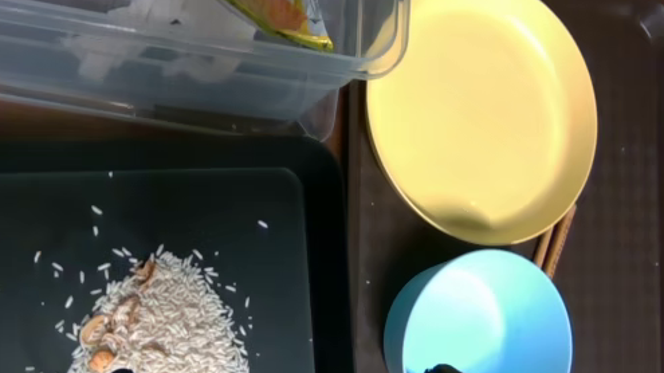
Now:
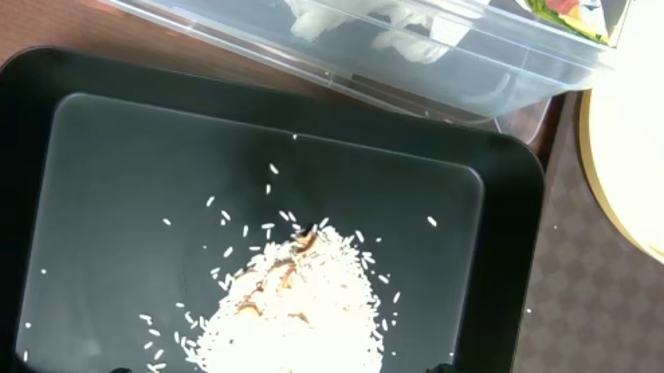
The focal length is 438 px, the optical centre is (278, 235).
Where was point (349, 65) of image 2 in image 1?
[146, 98]
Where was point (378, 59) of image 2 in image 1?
[173, 88]
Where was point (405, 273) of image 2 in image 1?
[250, 277]
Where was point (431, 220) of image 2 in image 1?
[262, 223]
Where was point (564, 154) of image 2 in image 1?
[362, 138]
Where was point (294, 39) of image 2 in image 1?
[84, 82]
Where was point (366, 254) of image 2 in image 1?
[208, 269]
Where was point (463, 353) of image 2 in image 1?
[318, 336]
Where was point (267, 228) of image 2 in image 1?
[104, 269]
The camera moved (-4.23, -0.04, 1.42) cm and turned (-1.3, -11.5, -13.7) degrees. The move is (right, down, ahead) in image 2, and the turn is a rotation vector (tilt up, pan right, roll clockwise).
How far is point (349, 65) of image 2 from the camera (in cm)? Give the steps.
In image 1: (146, 98)
Lens distortion: small
Corrected for the turn = (146, 98) rotated by (1.3, 11.5, 13.7) degrees = (272, 75)
Disparity in x = 272 - 349 = -77 px
Pixels from centre = 272 - 278 = -6 px
Depth = (focal length * move right - pixels from centre * move ahead) / disparity = (438 * (-4.23) - (-6) * 1.42) / (-77) = (-1852.74 - (-8.52)) / (-77) = -1844.22 / (-77) = 24.0 cm
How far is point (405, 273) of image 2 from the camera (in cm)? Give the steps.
In image 1: (250, 277)
Lens distortion: small
Corrected for the turn = (250, 277) rotated by (1.3, 11.5, 13.7) degrees = (329, 270)
Disparity in x = 329 - 405 = -76 px
Pixels from centre = 329 - 278 = 51 px
Depth = (focal length * move right - pixels from centre * move ahead) / disparity = (438 * (-4.23) - 51 * 1.42) / (-76) = (-1852.74 - 72.42) / (-76) = -1925.16 / (-76) = 25.3 cm
